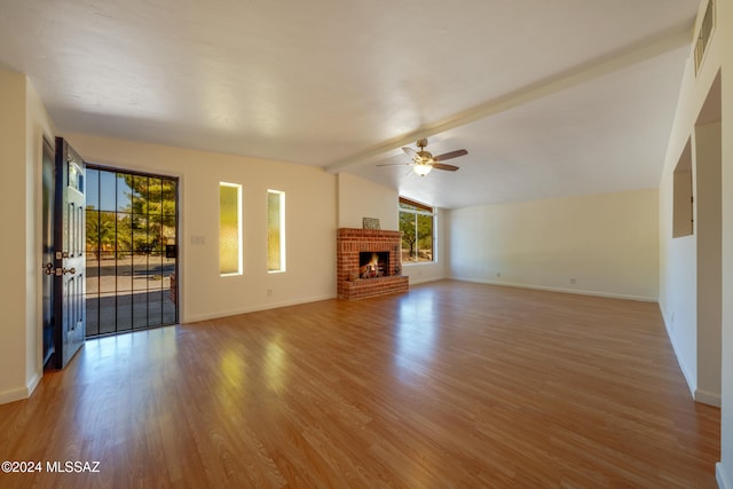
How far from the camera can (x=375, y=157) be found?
4.61 meters

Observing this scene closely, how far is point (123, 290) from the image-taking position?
482 cm

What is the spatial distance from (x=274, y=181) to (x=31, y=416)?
12.7 feet

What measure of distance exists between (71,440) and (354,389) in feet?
5.57

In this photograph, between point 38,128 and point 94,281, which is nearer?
point 38,128

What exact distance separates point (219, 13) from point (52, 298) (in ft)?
9.67

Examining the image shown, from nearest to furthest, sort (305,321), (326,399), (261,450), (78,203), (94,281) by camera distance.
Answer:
1. (261,450)
2. (326,399)
3. (78,203)
4. (305,321)
5. (94,281)

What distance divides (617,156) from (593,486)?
15.5 feet

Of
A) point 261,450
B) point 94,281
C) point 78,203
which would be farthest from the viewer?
point 94,281

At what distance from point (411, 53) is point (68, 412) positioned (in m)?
3.49

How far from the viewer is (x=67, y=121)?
3.10 meters

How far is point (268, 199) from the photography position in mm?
5074

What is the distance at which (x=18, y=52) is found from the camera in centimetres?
199

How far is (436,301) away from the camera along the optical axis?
5.50 metres

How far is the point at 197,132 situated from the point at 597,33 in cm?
399

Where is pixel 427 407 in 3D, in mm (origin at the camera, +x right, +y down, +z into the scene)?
(420, 1114, 1974)

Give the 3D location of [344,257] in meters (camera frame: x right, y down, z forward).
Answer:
(-0.45, 0.25, 5.76)

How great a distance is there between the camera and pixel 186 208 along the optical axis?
4.11 m

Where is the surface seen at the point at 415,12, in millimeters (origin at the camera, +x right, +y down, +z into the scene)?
(302, -1445, 1791)

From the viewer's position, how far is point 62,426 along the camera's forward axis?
179 centimetres

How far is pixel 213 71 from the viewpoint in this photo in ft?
7.61

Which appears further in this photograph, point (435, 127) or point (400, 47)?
point (435, 127)

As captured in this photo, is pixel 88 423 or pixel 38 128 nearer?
pixel 88 423
